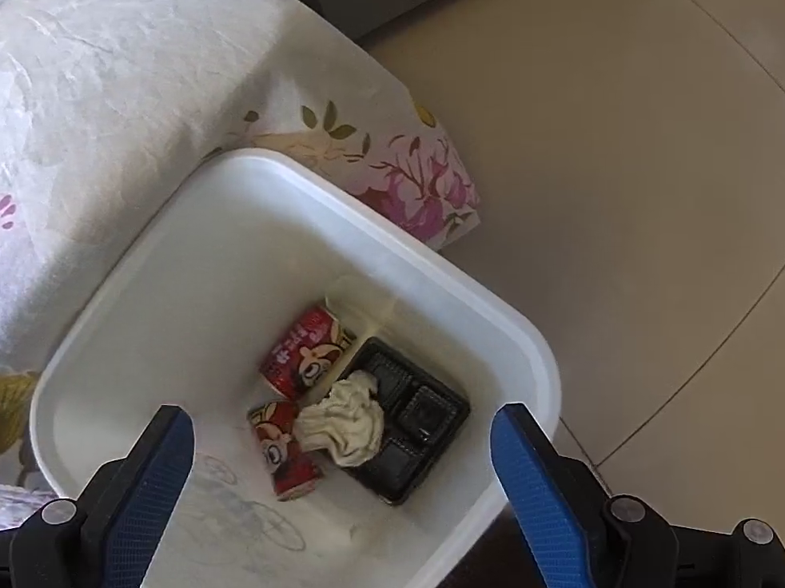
**What's the grasp width for the crumpled tissue in m?**
Approximately 0.074 meters

**Which has the lower depth value, the white bin or the black plastic tray?**
The white bin

**I'm wondering how far the black plastic tray near (420, 416) is from the crumpled tissue near (344, 420). [m]**
Approximately 0.067 meters

